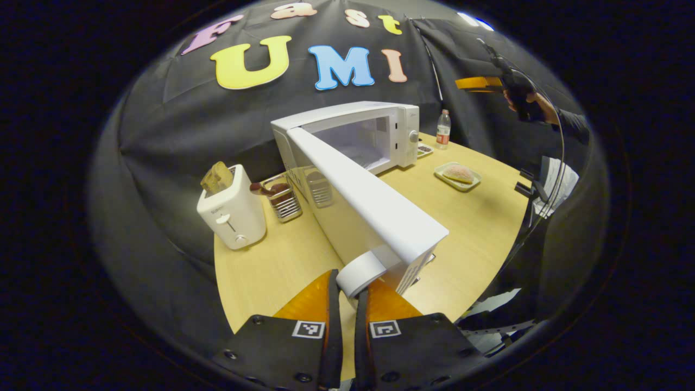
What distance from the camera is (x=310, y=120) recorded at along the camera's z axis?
0.37 meters

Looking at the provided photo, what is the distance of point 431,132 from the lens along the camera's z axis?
1.12 m

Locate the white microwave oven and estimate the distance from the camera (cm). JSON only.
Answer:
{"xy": [375, 130], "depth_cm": 57.6}

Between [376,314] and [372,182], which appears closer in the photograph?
[376,314]

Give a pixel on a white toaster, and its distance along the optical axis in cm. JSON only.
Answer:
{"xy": [231, 212], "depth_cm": 33.0}

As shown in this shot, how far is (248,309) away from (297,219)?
1.050 feet

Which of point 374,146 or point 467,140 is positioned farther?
point 467,140

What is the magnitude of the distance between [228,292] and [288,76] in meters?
0.87

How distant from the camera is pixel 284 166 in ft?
2.32

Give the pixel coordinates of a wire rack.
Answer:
(282, 197)

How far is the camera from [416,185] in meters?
0.55

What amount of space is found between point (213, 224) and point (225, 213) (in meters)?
0.05

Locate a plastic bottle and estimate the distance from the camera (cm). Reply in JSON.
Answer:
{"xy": [443, 129], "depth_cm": 67.6}

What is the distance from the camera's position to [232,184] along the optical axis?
394 millimetres

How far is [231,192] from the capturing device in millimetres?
328

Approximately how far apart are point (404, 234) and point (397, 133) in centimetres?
53.4

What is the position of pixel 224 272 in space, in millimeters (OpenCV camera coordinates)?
(-328, 223, 336)

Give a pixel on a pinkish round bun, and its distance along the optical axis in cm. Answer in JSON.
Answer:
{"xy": [458, 174], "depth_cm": 51.3}

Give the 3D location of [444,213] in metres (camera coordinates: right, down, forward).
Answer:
(0.277, 0.047, 0.438)

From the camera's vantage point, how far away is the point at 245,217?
36.2 centimetres

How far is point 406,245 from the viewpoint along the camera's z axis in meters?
0.09

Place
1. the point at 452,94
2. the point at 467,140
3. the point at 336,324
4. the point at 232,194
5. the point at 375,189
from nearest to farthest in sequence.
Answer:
the point at 336,324, the point at 375,189, the point at 232,194, the point at 452,94, the point at 467,140
